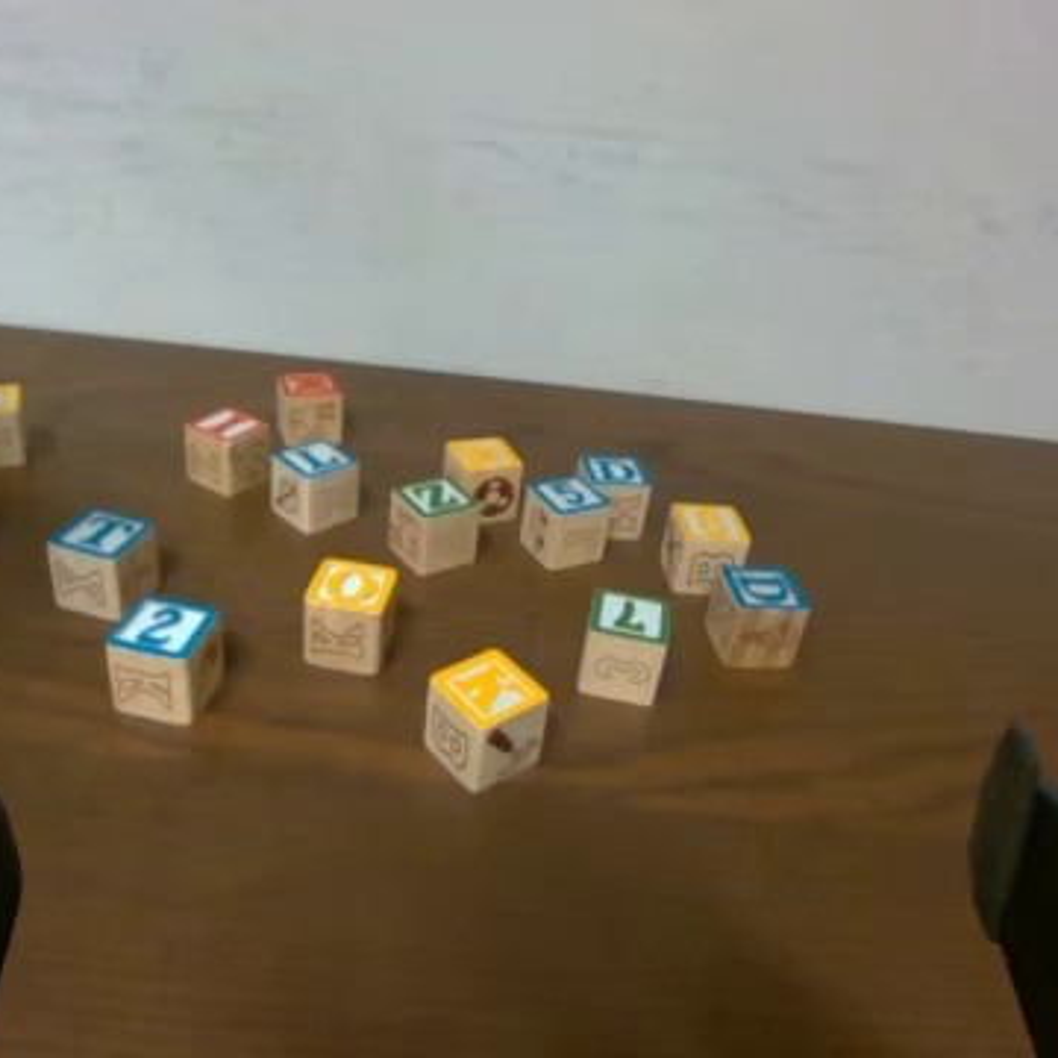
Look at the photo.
<question>Next: the block at pixel [486, 703] or the yellow-topped cube at pixel [709, 539], which is closer to the camera?
1. the block
2. the yellow-topped cube</question>
<answer>1.</answer>
<question>Can the hand, opened 3 cm, get around the block at pixel [486, 703]?
1. No
2. Yes</question>
<answer>1.</answer>
<question>Estimate the yellow-topped cube at pixel [709, 539]'s real width, not how big it looks in the image.
1. 4 cm
2. 8 cm
3. 1 cm
4. 2 cm</question>
<answer>1.</answer>
